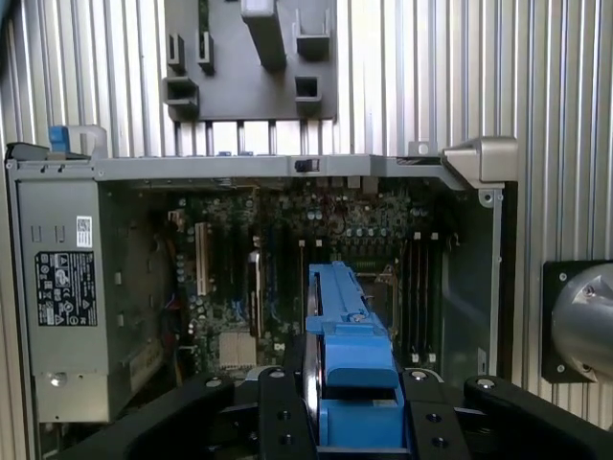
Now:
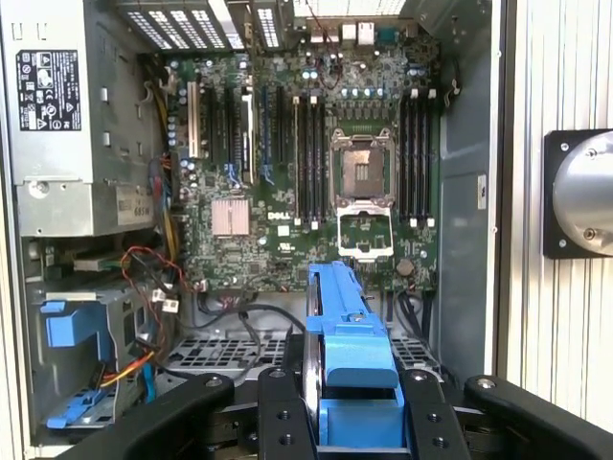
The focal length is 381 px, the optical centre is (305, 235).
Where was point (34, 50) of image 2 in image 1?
[52, 251]
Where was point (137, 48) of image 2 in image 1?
[147, 207]
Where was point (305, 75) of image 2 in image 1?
[310, 214]
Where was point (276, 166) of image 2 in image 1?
[282, 300]
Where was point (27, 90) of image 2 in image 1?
[45, 289]
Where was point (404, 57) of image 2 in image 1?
[407, 196]
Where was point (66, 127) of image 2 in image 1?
[83, 323]
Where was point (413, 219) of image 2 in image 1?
[415, 354]
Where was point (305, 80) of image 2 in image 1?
[310, 220]
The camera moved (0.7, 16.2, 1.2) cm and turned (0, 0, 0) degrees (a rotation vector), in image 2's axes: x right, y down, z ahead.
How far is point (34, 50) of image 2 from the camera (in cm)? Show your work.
Same point in image 1: (52, 251)
Lens distortion: small
With the camera's turn undone = (52, 251) rotated by (0, 0, 0) degrees = (52, 251)
Disparity in y = 251 − 50 = 201 px
Pixels from centre = 251 − 235 = 16 px
Depth = (focal length × move down − pixels from centre × move ahead) / disparity = (381 × 16.2 − 16 × 1.2) / 201 = (6172.2 − 19.2) / 201 = 6153 / 201 = 30.6 cm
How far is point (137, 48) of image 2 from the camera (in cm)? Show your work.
Same point in image 1: (147, 207)
Lens distortion: small
With the camera's turn undone = (147, 207) rotated by (0, 0, 0) degrees = (147, 207)
Disparity in y = 207 − 48 = 159 px
Pixels from centre = 207 − 235 = -28 px
Depth = (focal length × move down − pixels from centre × move ahead) / disparity = (381 × 16.2 − (-28) × 1.2) / 159 = (6172.2 − (-33.6)) / 159 = 6205.8 / 159 = 39.0 cm
